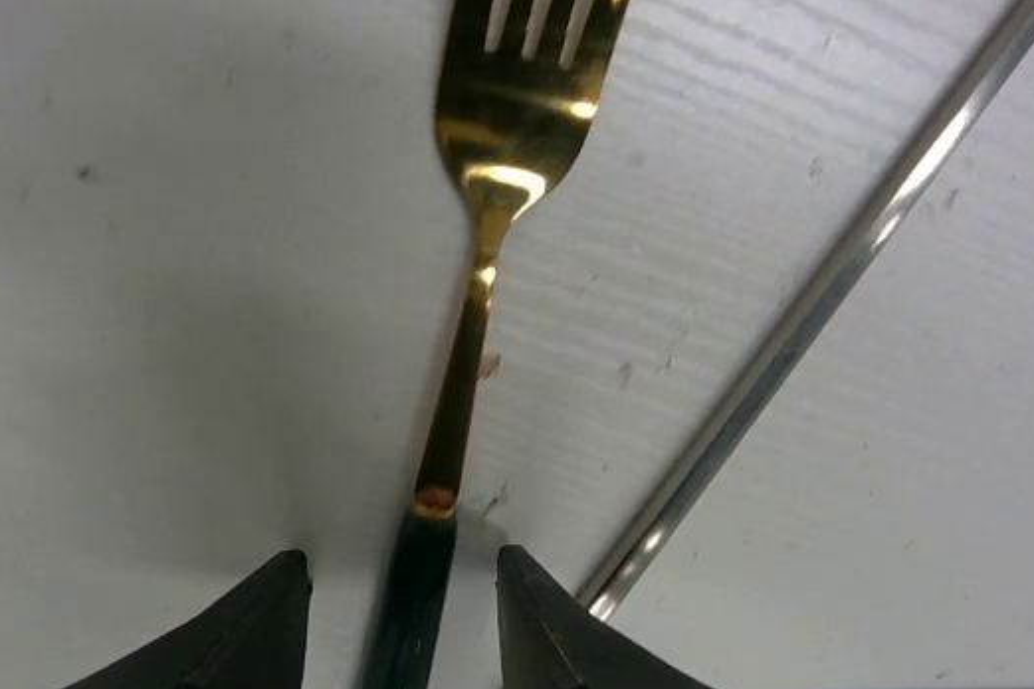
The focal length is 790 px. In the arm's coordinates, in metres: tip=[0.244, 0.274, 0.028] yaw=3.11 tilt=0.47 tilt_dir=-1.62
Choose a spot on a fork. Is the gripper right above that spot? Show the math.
Fork: at (529, 50)
Where the gripper would land: (402, 564)
Gap right in the image: about 0.021 m
Gap up in the image: about 0.087 m
Image right, in the arm's axes = (cos(yaw), sin(yaw)) = (cos(3.11), sin(3.11)) = (-1.000, 0.032)
Image up, in the arm's axes = (-sin(yaw), cos(yaw)) = (-0.032, -1.000)
Move = gap right * image right + gap up * image up = 0.021 * (-1.000, 0.032) + 0.087 * (-0.032, -1.000) = (-0.024, -0.086) m
Target = tip + move = (0.244, 0.274) + (-0.024, -0.086) = (0.220, 0.188) m
Distance to move = sqrt((-0.024)^2 + (-0.086)^2) = 0.089 m
Lined up (within 0.02 m)? 0.089 >= 0.02, so no
